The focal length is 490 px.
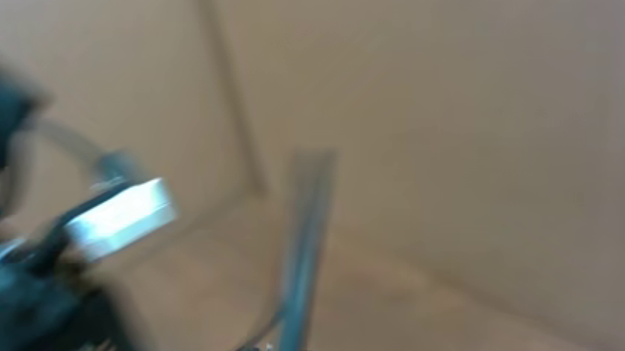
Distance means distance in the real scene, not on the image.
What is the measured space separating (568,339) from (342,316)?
297 mm

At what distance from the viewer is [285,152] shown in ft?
2.895

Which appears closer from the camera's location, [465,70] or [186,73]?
[465,70]

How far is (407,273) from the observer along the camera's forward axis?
2.510 feet

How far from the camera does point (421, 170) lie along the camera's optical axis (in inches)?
25.43

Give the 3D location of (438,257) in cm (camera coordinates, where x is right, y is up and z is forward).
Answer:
(17.7, -11.8, 70.2)

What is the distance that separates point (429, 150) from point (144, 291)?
0.598m

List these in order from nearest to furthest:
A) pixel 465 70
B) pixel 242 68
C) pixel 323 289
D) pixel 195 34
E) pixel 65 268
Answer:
pixel 65 268 → pixel 465 70 → pixel 323 289 → pixel 242 68 → pixel 195 34

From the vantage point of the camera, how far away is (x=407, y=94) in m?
0.605

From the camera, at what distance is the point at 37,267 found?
0.234m

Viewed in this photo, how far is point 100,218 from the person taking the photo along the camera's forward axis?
0.239m

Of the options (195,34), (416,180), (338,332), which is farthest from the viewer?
(195,34)

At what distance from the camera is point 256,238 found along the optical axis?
97.6 centimetres

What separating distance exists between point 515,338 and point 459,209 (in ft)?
0.591

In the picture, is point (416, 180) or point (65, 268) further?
point (416, 180)

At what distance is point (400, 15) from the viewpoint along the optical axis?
559 mm

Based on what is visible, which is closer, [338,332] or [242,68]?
[338,332]

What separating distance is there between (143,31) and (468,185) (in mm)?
645

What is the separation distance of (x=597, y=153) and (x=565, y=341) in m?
0.259

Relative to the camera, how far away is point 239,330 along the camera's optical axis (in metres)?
0.757

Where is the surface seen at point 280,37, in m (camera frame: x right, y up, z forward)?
(-0.048, 0.205, 0.738)

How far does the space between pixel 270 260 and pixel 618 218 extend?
574mm

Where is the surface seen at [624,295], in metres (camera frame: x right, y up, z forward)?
(0.320, -0.124, 0.511)
